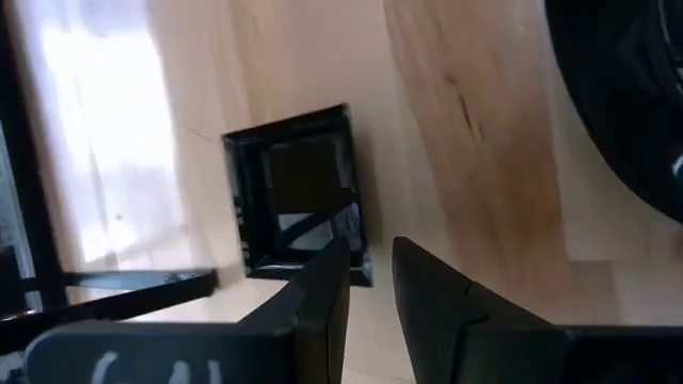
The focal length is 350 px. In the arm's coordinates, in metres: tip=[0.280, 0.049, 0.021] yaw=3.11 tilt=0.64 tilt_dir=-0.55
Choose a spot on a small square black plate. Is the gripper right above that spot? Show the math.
Small square black plate: at (290, 155)
Where the gripper would land: (403, 244)
Gap right in the image ≈ -0.043 m
Gap up in the image ≈ 0.034 m
Image right, in the arm's axes = (cos(yaw), sin(yaw)) = (cos(3.11), sin(3.11)) = (-1.000, 0.032)
Image up, in the arm's axes = (-sin(yaw), cos(yaw)) = (-0.032, -1.000)
Move = gap right · image right + gap up · image up = -0.043 · (-1.000, 0.032) + 0.034 · (-0.032, -1.000) = (0.042, -0.035) m
New position = tip + move = (0.280, 0.049) + (0.042, -0.035) = (0.322, 0.014) m
Distance to move = √(0.042² + (-0.035)²) = 0.055 m
Lined up (within 0.02 m)? 0.055 ≥ 0.02, so no
